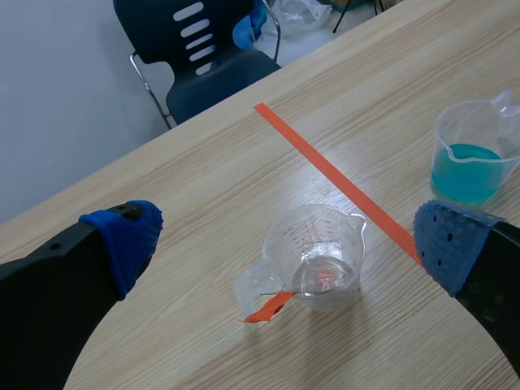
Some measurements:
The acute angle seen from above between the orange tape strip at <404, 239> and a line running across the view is 59°.
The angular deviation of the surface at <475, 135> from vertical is 2°.
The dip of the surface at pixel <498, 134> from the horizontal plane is 85°.
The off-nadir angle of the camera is 39°.
